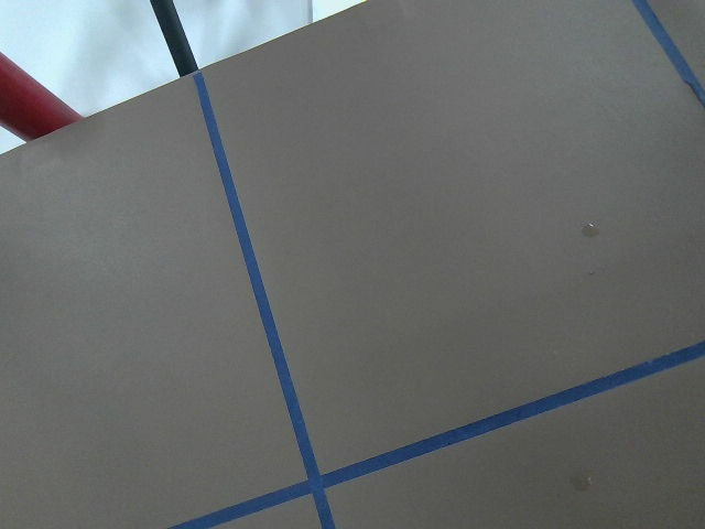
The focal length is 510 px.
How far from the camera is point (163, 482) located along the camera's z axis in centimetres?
41.8

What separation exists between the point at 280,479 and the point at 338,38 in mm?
399

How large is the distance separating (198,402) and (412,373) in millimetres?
180

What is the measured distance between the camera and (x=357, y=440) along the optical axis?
0.402 m

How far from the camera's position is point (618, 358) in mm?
385

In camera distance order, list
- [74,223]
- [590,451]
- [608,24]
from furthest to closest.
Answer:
[74,223], [608,24], [590,451]

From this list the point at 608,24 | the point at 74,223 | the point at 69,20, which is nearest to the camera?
the point at 608,24

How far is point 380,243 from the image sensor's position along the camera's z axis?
17.18 inches

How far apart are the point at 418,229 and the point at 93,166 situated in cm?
32.3

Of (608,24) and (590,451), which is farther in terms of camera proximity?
(608,24)

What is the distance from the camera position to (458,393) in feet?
1.305

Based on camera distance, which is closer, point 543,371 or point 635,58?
point 543,371

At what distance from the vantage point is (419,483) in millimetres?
388

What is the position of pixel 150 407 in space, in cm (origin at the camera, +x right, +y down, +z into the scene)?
(-17.2, 11.9, 43.5)

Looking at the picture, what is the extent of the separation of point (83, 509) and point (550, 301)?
41.8cm

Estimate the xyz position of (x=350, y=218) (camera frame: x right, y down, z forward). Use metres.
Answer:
(-0.002, -0.042, 0.446)

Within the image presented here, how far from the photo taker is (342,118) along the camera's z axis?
1.541ft

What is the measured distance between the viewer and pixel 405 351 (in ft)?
1.351

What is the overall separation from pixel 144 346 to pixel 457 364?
0.268 meters

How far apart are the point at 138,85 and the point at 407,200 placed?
1.281ft

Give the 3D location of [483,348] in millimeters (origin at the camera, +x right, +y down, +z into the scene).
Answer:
(102, 64, 403)

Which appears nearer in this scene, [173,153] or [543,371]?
[543,371]

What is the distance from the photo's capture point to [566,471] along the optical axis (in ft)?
1.225
